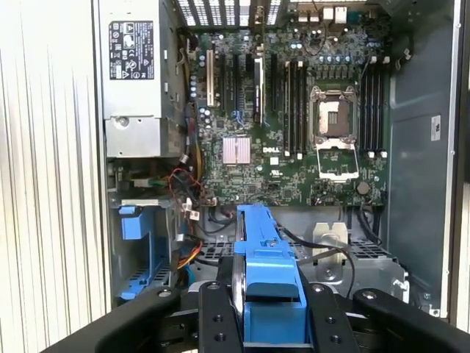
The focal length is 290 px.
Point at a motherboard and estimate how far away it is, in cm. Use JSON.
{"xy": [289, 97], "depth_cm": 46.2}
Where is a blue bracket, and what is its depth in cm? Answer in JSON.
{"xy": [275, 320], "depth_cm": 8.9}
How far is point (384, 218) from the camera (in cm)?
48.7
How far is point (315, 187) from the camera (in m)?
0.476
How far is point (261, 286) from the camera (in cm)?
9.1
